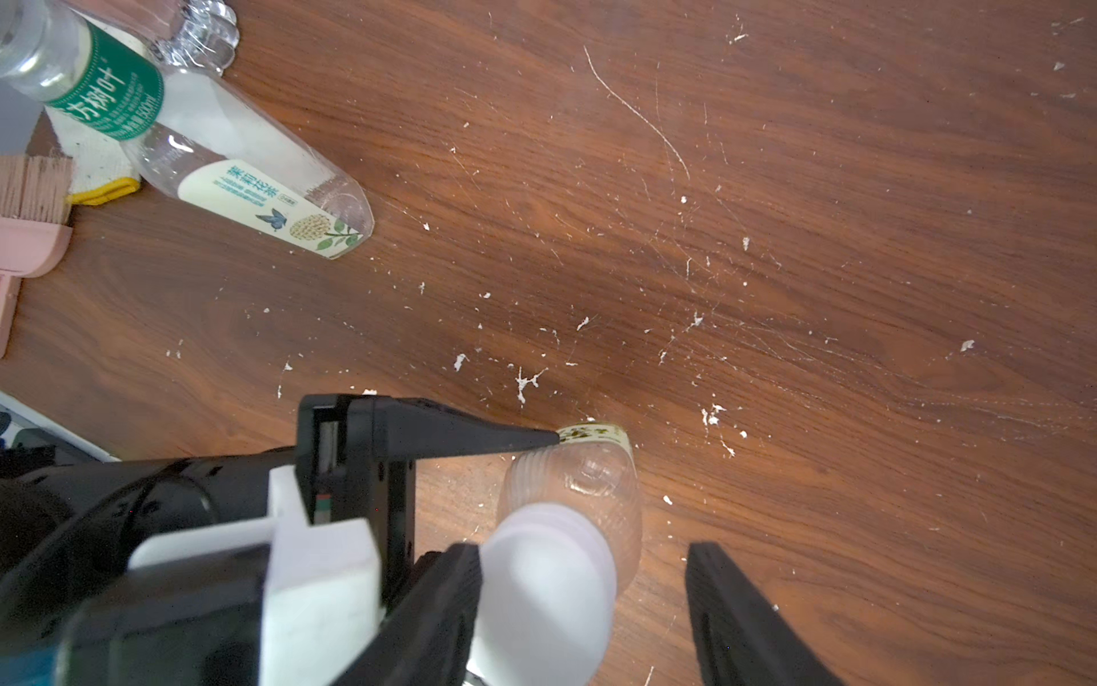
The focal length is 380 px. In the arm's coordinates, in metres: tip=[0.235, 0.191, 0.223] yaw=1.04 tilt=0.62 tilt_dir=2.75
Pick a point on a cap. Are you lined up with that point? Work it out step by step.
Cap: pixel (547, 594)
Going straight down, the gripper lands at: (596, 459)
Gap right in the picture: about -0.006 m
Gap up in the picture: about -0.007 m
Picture right, in the arm's axes = (cos(yaw), sin(yaw)) = (cos(1.04), sin(1.04)) = (0.506, 0.862)
Picture up, in the arm's axes = (-sin(yaw), cos(yaw)) = (-0.862, 0.506)
Move = gap right * picture right + gap up * picture up = -0.006 * (0.506, 0.862) + (-0.007) * (-0.862, 0.506) = (0.003, -0.009) m
Target = tip + move = (0.235, 0.191) + (0.003, -0.009) = (0.238, 0.182) m
Distance to move = sqrt(0.003^2 + (-0.009)^2) = 0.009 m
Lined up (within 0.02 m)? 0.009 < 0.02, so yes
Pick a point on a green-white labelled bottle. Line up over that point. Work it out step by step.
Green-white labelled bottle: pixel (237, 178)
Going straight down, the gripper lands at: (596, 459)
Gap right in the picture: about -0.212 m
Gap up in the picture: about 0.164 m
Picture right, in the arm's axes = (cos(yaw), sin(yaw)) = (cos(1.04), sin(1.04)) = (0.506, 0.862)
Picture up, in the arm's axes = (-sin(yaw), cos(yaw)) = (-0.862, 0.506)
Move = gap right * picture right + gap up * picture up = -0.212 * (0.506, 0.862) + 0.164 * (-0.862, 0.506) = (-0.249, -0.100) m
Target = tip + move = (0.235, 0.191) + (-0.249, -0.100) = (-0.014, 0.091) m
Distance to move = sqrt((-0.249)^2 + (-0.100)^2) = 0.268 m
Lined up before moving (within 0.02 m)? 0.268 >= 0.02, so no
